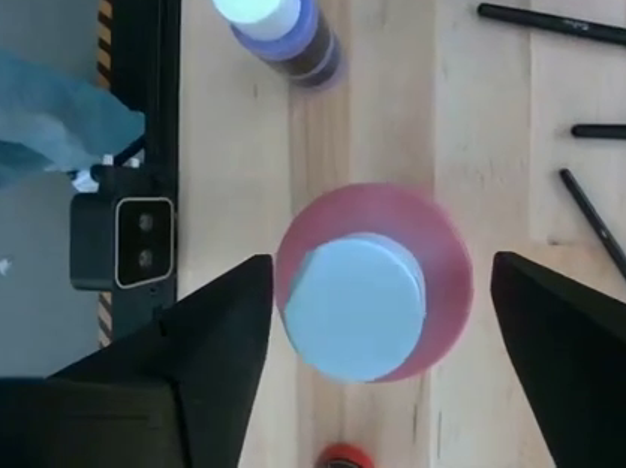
[request] A mislabeled point sits on the purple bottle located at x=268, y=12 although it was supposed to mark the pink bottle located at x=373, y=286. Is the mistake an offset to the left or right?
[reply] left
[request] To stretch a string straight from the camera to one object, which needs the shorter string, the pink bottle located at x=373, y=286 or the purple bottle located at x=268, y=12?
[reply] the pink bottle
[request] From the camera's viewpoint, should the pink bottle located at x=373, y=286 be moved right or left to close the sideways gap to the purple bottle located at x=268, y=12?
[reply] left
[request] If the picture were flipped upside down, would the pink bottle located at x=373, y=286 be above the purple bottle located at x=268, y=12?
[reply] yes
